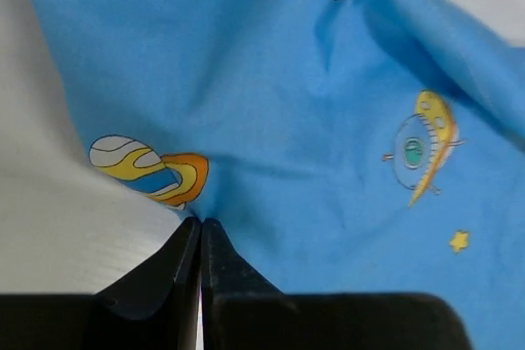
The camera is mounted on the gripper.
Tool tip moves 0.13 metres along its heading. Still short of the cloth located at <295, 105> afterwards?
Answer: No
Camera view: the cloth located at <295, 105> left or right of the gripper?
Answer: right
